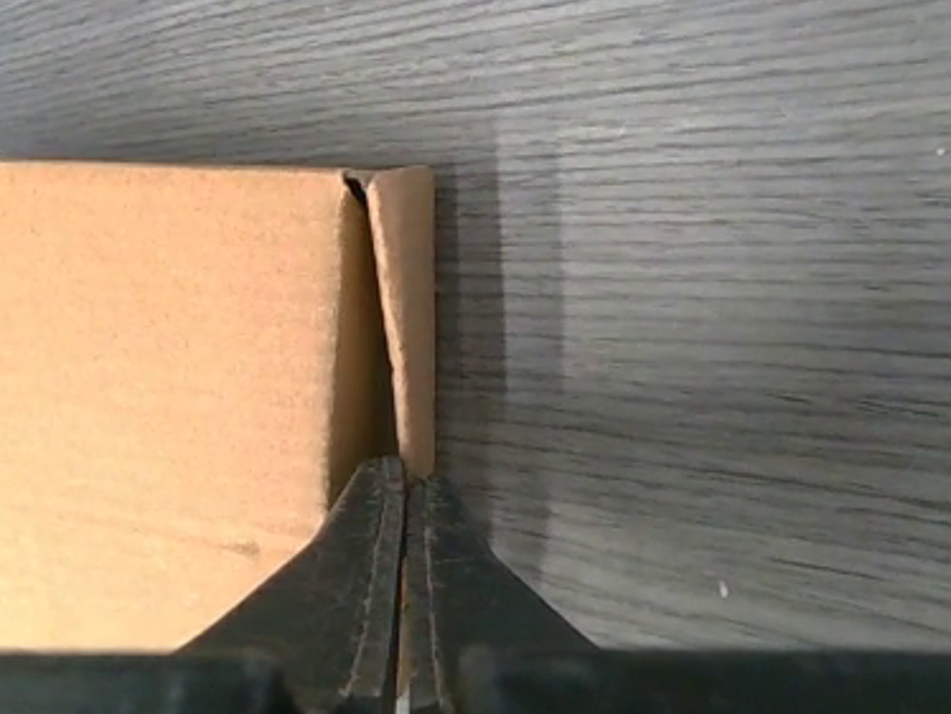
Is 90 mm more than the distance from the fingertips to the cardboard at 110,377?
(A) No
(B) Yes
B
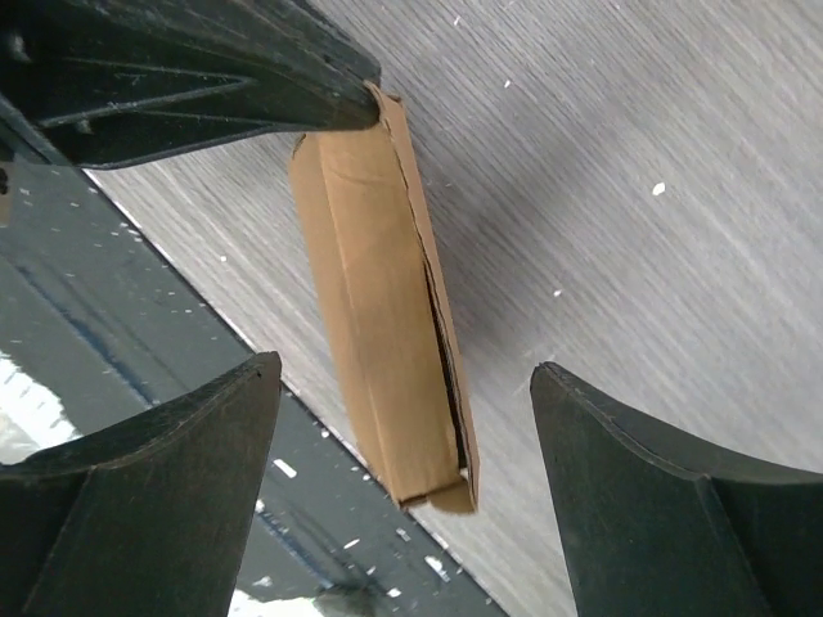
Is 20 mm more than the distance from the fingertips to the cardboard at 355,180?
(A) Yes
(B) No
B
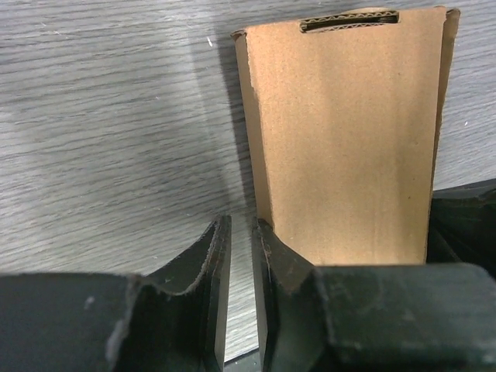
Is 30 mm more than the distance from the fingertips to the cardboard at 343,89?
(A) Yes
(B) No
B
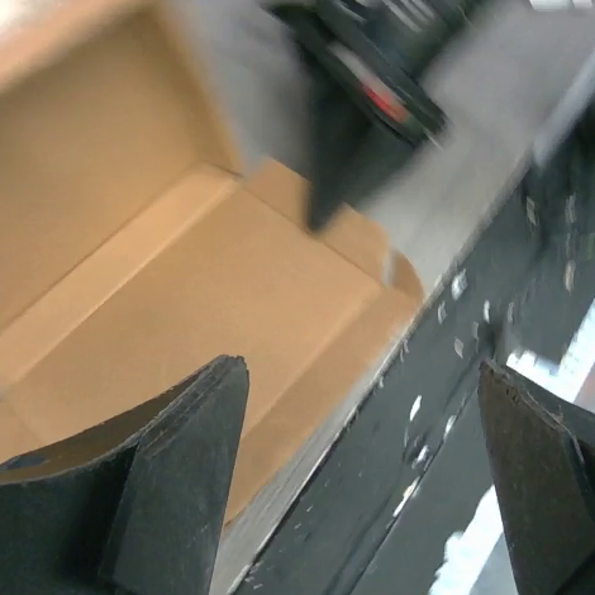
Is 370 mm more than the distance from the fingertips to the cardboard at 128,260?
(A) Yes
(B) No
A
